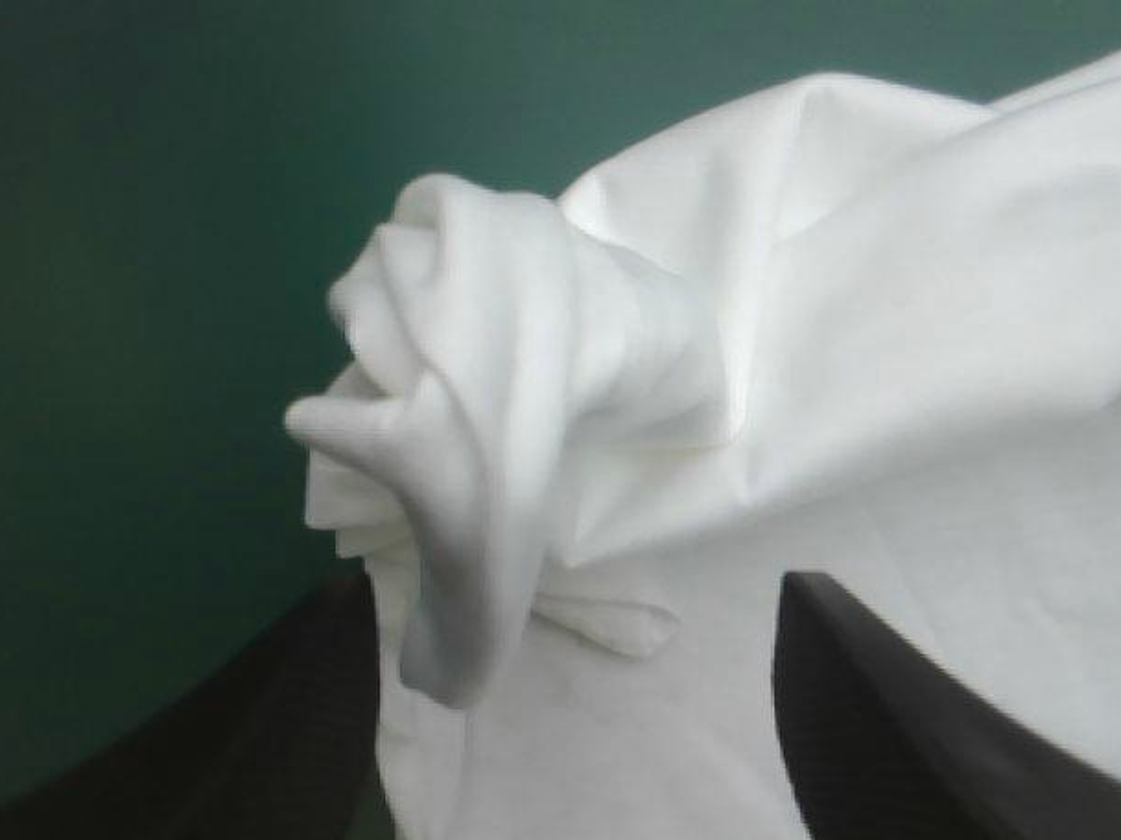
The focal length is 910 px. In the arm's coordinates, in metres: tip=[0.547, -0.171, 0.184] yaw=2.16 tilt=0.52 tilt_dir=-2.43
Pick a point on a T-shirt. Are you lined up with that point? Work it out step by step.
T-shirt: pixel (876, 277)
Where the gripper would land: (610, 590)
Offset right in the image ~ 0.062 m
Offset up in the image ~ 0.068 m
Image right, in the arm's axes = (cos(yaw), sin(yaw)) = (cos(2.16), sin(2.16)) = (-0.556, 0.831)
Image up, in the arm's axes = (-sin(yaw), cos(yaw)) = (-0.831, -0.556)
Move = offset right * image right + offset up * image up = 0.062 * (-0.556, 0.831) + 0.068 * (-0.831, -0.556) = (-0.091, 0.014) m
Goal = tip + move = (0.547, -0.171) + (-0.091, 0.014) = (0.456, -0.157) m
Length of the move = sqrt((-0.091)**2 + 0.014**2) = 0.092 m
Lined up (within 0.02 m)? 0.092 >= 0.02, so no
